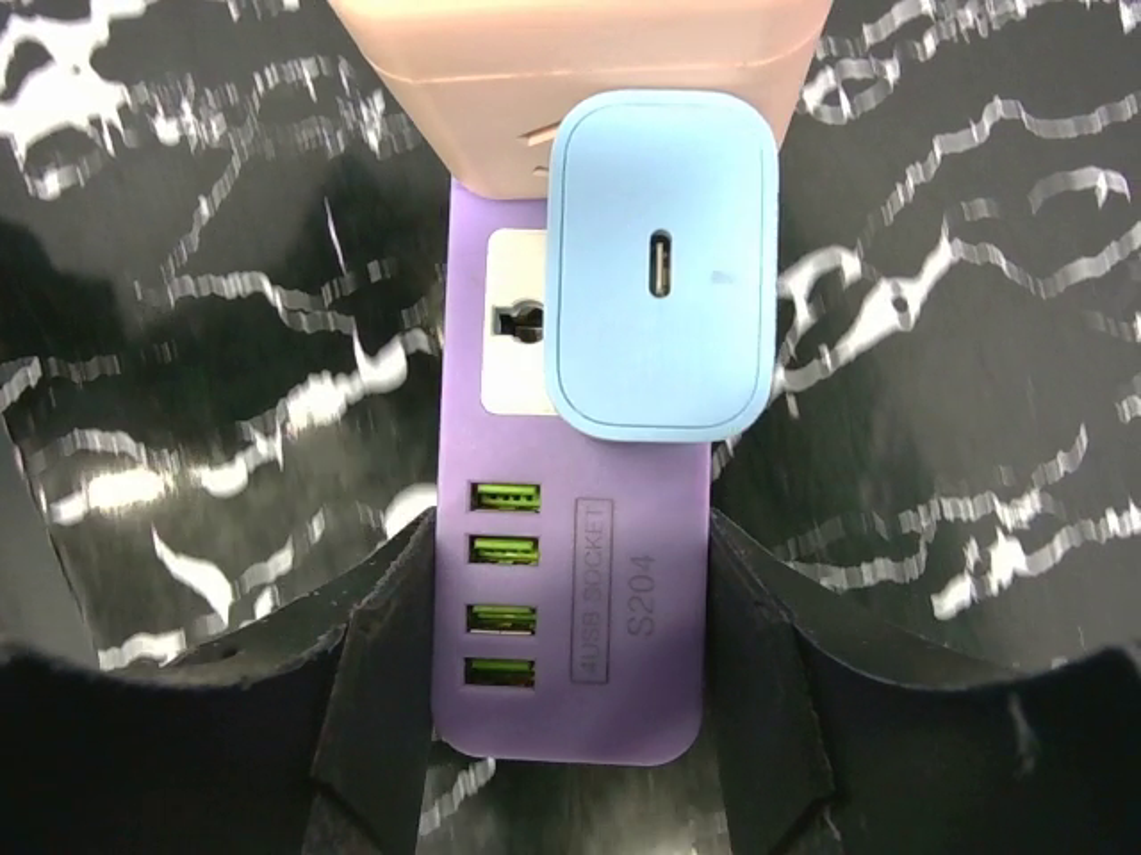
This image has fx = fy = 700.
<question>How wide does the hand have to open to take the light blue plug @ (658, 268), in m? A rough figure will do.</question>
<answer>about 0.03 meters</answer>
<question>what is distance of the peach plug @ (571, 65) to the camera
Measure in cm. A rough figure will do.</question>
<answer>about 8 centimeters</answer>
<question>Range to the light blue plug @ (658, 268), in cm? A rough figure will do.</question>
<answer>about 9 centimeters</answer>
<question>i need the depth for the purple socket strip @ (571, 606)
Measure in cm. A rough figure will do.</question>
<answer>about 12 centimeters</answer>
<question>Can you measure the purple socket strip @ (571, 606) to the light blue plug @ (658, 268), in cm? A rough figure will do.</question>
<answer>about 6 centimeters</answer>
